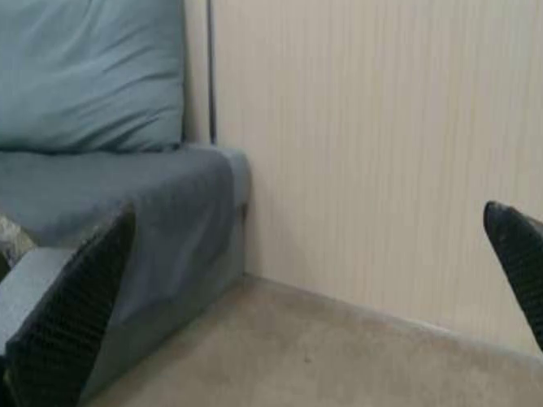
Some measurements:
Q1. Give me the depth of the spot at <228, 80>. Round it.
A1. 42 in, roughly.

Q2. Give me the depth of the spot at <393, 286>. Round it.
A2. 37 in, roughly.

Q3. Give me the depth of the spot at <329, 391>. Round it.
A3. 30 in, roughly.

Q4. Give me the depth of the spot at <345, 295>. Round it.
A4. 40 in, roughly.

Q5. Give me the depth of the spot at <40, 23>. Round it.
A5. 41 in, roughly.

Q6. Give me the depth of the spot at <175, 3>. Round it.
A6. 42 in, roughly.

